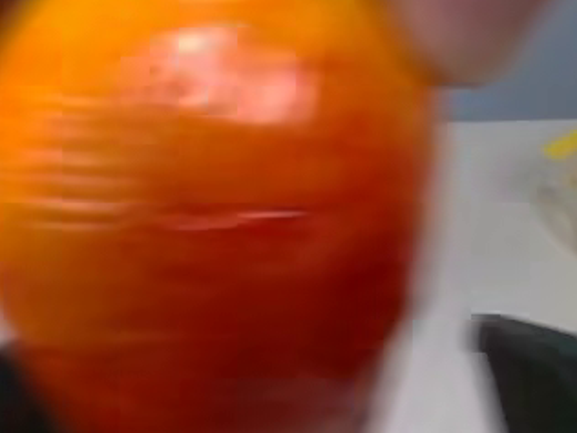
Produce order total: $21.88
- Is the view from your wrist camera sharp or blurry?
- The view is blurry.
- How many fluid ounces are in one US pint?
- 16 fluid ounces
- Tell me if the spot at 528,366 is nearer to the camera than 2 inches. Reply YES or NO.
- NO.
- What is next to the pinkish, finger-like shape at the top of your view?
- A shiny, rounded orange-red object is next to it.
- I'm trying to figure out if the spot at 515,391 or the fruit located at 198,253 is closer to the camera. Which?
- The fruit located at 198,253 is closer to the camera.
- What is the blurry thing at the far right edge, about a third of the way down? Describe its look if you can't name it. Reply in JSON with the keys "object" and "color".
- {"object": "unidentified blurry item", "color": "yellow"}
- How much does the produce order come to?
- The produce order comes to $21.88.
